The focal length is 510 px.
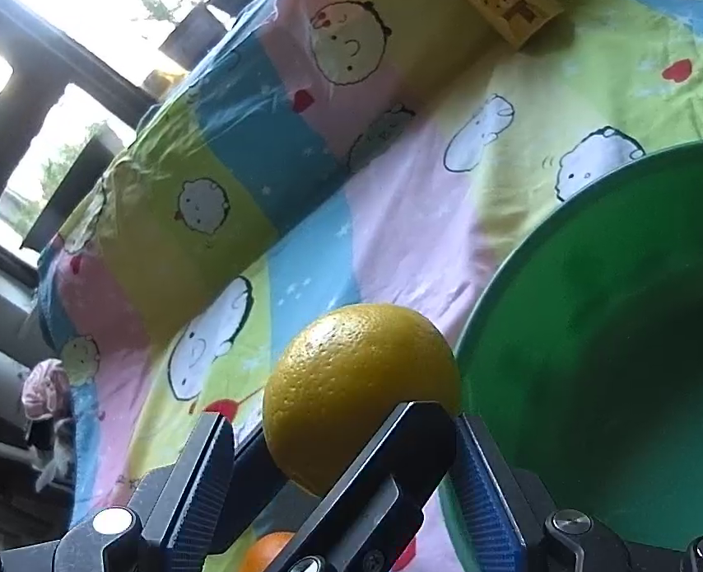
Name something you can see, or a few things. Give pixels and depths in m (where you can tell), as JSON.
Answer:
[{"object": "orange", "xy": [266, 557]}, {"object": "fruit", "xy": [359, 387], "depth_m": 0.118}]

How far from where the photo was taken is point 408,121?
509mm

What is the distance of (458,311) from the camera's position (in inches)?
11.67

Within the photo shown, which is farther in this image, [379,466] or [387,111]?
[387,111]

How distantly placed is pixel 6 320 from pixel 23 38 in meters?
0.802

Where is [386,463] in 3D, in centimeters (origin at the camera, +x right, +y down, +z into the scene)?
(0.7, 3.5, 9.5)

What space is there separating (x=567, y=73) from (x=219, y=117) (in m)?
0.399

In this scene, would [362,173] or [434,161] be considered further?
[362,173]

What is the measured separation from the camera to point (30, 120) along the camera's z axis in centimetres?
108.9

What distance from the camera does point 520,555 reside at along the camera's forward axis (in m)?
0.069

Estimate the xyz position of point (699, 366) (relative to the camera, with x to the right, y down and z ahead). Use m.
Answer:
(0.162, 0.037, 0.194)

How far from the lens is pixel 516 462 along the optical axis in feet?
0.705

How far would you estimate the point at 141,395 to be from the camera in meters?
0.618

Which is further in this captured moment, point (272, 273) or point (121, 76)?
point (121, 76)

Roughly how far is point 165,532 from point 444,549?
0.606 feet

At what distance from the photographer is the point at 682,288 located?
21.4 centimetres

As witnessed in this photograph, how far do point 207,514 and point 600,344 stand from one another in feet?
0.693

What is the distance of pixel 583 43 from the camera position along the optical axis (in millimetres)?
380
